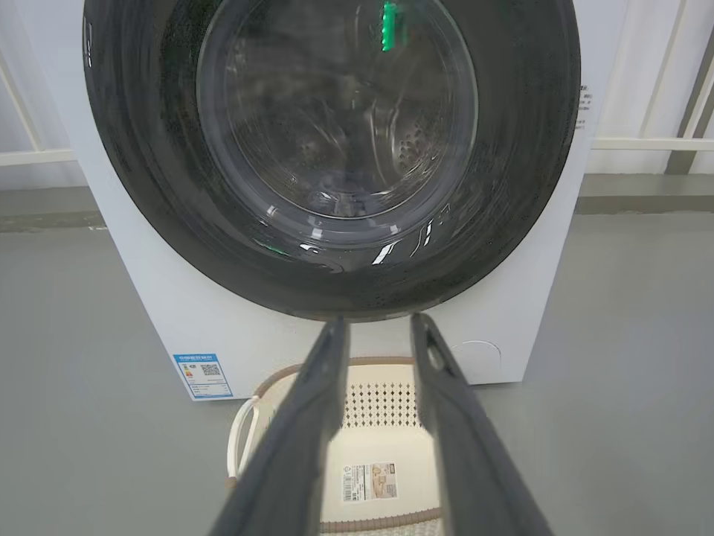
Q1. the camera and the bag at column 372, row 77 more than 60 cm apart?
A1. not in this picture

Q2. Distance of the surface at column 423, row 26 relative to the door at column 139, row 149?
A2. about 29.0 cm

